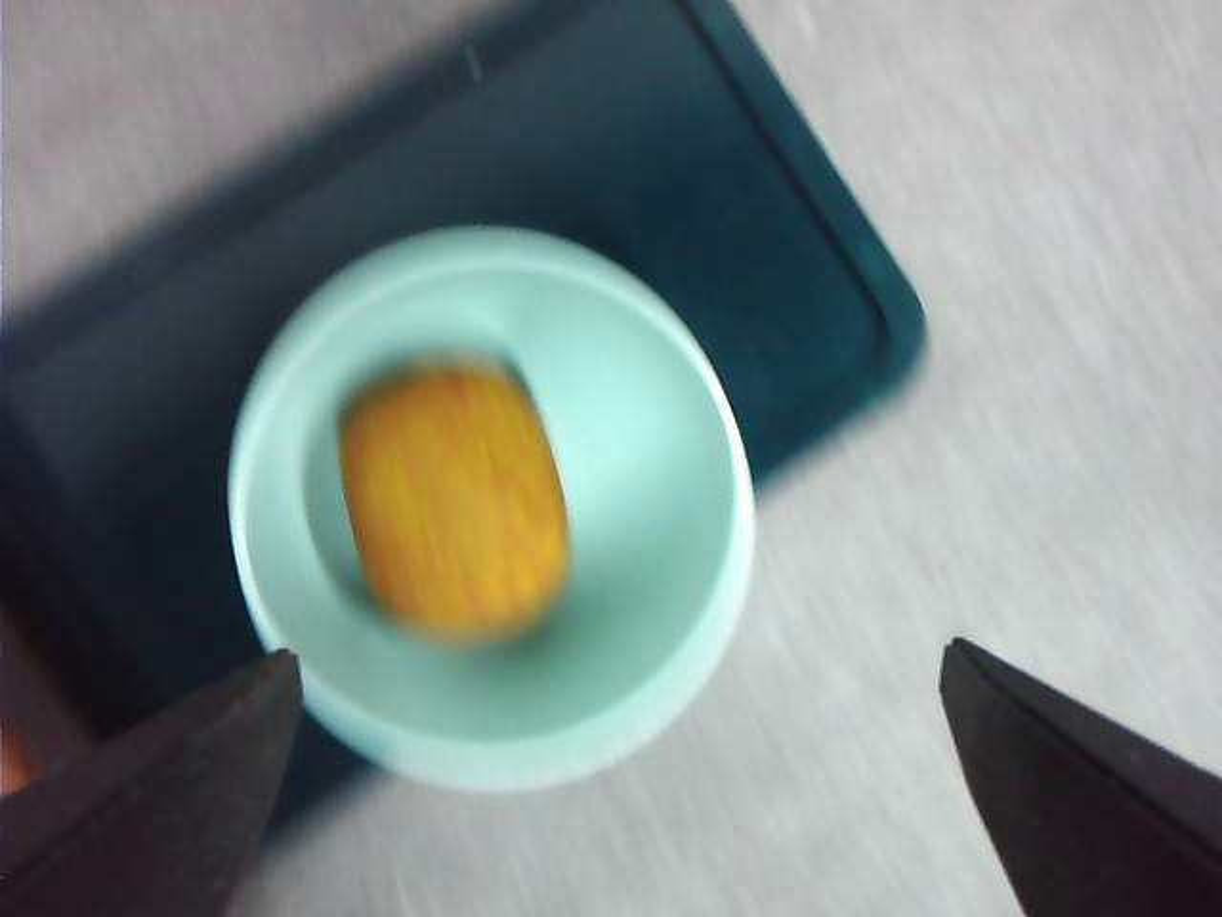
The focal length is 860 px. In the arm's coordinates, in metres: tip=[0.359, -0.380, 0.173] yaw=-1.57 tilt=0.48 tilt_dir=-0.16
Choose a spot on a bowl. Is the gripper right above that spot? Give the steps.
Bowl: at (531, 711)
Where the gripper would land: (595, 613)
Gap right in the picture ≈ -0.017 m
Gap up in the picture ≈ -0.023 m
Picture right, in the arm's axes = (cos(yaw), sin(yaw)) = (cos(-1.57), sin(-1.57)) = (0.001, -1.000)
Picture up, in the arm's axes = (-sin(yaw), cos(yaw)) = (1.000, 0.001)
Move = gap right × picture right + gap up × picture up = -0.017 × (0.001, -1.000) + (-0.023) × (1.000, 0.001) = (-0.023, 0.017) m
Target = tip + move = (0.359, -0.380) + (-0.023, 0.017) = (0.336, -0.363) m
Distance to move = √((-0.023)² + 0.017²) = 0.029 m
Lined up (within 0.02 m)? 0.029 ≥ 0.02, so no
